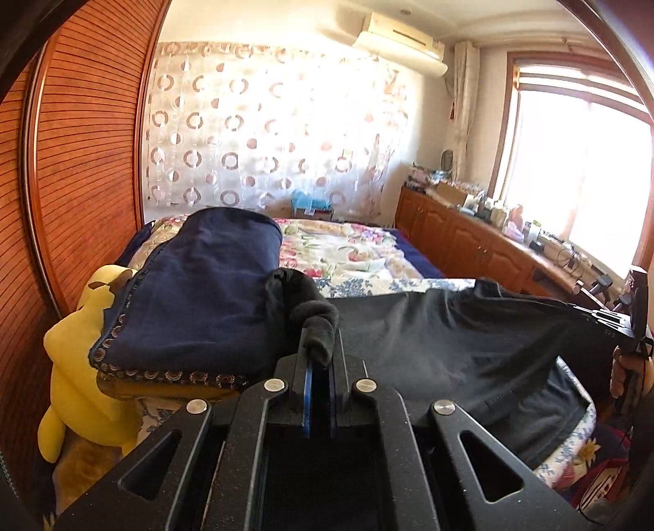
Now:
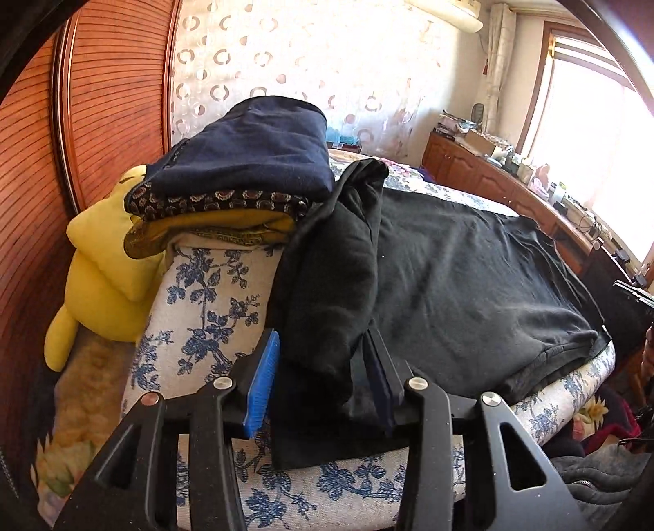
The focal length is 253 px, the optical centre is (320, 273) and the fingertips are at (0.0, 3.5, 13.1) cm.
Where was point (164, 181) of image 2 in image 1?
[118, 357]
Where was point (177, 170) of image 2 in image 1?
[128, 344]
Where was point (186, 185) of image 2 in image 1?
[138, 363]
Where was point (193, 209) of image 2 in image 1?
[150, 382]
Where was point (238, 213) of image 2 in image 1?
[190, 389]
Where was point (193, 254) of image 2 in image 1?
[159, 415]
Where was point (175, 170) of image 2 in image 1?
[125, 345]
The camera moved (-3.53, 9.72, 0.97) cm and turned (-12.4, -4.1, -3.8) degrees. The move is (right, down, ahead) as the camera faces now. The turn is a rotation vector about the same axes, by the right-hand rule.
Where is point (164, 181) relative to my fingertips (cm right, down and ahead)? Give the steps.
Same point in image 1: (118, 357)
Lens distortion: too large to triangulate
Depth by eye ≈ 16.6 cm
Right of the camera ≈ -12.6 cm
Down from the camera ≈ -7.5 cm
From the fingertips = (right, down, depth) - fingertips = (-12.6, -7.5, 16.6) - (0.0, 3.5, 13.1) = (-12.6, -11.0, 3.5) cm
Between the fingers? no
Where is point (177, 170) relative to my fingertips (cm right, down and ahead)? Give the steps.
Same point in image 1: (128, 344)
Lens distortion: too large to triangulate
Depth by eye ≈ 17.0 cm
Right of the camera ≈ -11.7 cm
Down from the camera ≈ -8.5 cm
From the fingertips = (right, down, depth) - fingertips = (-11.7, -8.5, 17.0) - (0.0, 3.5, 13.1) = (-11.7, -12.0, 3.9) cm
Between the fingers? no
